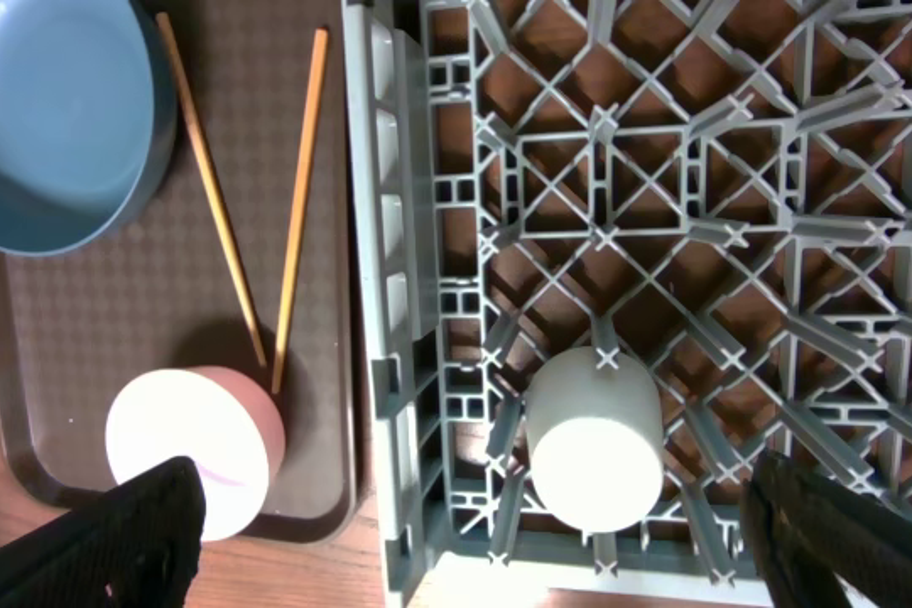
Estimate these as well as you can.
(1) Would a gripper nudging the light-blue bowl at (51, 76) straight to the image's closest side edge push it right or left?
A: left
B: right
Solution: A
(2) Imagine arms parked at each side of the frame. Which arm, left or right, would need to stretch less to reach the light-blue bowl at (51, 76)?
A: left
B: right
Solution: A
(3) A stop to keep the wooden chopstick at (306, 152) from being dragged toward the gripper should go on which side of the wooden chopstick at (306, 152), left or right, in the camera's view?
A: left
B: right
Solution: B
